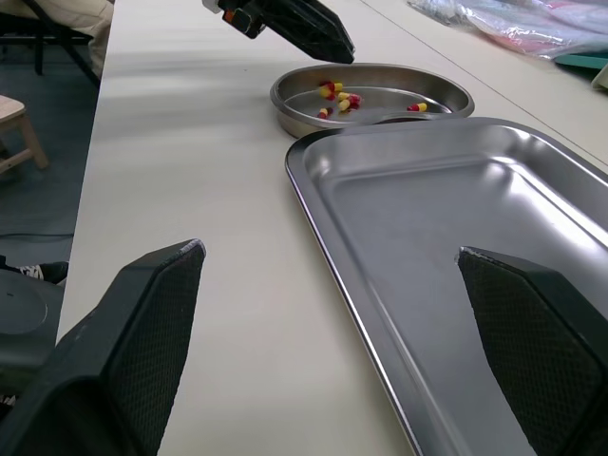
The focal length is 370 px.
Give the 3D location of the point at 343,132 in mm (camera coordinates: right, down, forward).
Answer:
(26, -67, 254)

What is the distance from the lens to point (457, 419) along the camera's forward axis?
0.143m

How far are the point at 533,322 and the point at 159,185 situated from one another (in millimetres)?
228

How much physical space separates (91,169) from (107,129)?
0.057 metres

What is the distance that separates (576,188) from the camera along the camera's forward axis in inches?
10.21

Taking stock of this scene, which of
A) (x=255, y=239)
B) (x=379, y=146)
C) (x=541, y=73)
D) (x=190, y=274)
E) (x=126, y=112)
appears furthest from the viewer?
(x=541, y=73)

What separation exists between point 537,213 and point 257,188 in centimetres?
19.0

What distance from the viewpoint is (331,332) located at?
0.170m

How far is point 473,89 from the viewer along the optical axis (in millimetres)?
418

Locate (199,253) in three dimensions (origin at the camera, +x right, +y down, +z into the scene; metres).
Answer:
(-0.027, 0.006, 0.095)

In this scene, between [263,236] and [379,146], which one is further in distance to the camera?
[379,146]

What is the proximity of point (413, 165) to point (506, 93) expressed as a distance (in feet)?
0.763

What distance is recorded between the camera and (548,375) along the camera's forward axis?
0.066 m

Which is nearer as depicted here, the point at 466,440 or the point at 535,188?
the point at 466,440

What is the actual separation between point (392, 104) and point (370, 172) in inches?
5.02

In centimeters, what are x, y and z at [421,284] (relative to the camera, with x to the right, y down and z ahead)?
(6.1, 2.8, 19.4)

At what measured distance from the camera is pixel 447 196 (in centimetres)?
25.4

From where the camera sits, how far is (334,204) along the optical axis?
0.771 feet

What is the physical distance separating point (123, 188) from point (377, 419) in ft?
0.660

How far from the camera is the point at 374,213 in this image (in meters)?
0.234

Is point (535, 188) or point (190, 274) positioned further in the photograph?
point (535, 188)

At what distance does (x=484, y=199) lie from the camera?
0.255m

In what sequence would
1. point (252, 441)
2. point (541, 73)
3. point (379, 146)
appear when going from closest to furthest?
point (252, 441) → point (379, 146) → point (541, 73)
